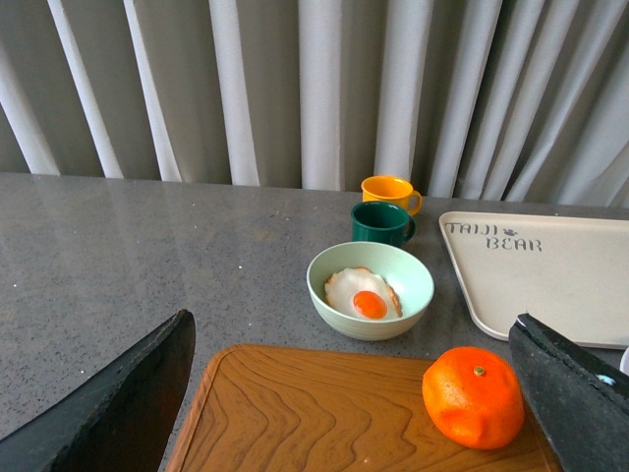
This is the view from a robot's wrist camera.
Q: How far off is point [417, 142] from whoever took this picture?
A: I'd estimate 66.0 cm.
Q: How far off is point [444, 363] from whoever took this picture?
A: I'd estimate 30.3 cm.
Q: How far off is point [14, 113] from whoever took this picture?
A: I'd estimate 66.6 cm.
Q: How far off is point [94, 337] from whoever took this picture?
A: I'd estimate 40.2 cm.
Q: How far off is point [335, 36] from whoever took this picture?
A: I'd estimate 54.6 cm.
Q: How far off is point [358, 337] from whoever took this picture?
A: I'd estimate 37.1 cm.
